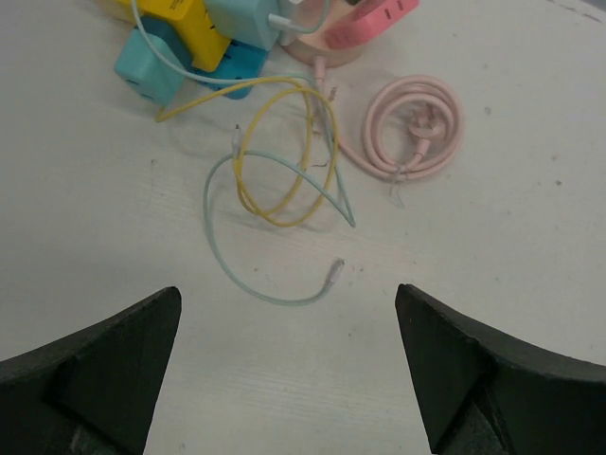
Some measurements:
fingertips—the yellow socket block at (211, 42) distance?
The yellow socket block at (211, 42) lies roughly 220 mm from the fingertips.
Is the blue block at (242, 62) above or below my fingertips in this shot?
In the shot, the blue block at (242, 62) is above the fingertips.
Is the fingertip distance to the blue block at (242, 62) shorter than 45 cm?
Yes.
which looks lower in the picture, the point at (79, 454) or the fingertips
In the picture, the point at (79, 454) appears lower than the fingertips.
